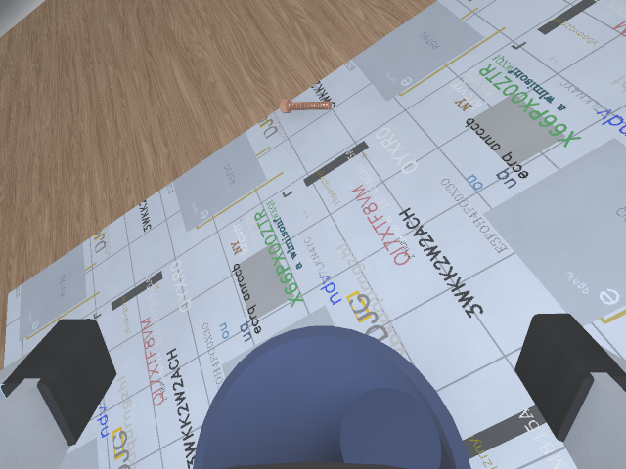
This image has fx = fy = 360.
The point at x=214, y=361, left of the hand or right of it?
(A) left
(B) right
A
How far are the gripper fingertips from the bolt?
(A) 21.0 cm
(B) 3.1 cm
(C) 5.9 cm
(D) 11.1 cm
A
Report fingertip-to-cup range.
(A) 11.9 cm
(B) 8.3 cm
B
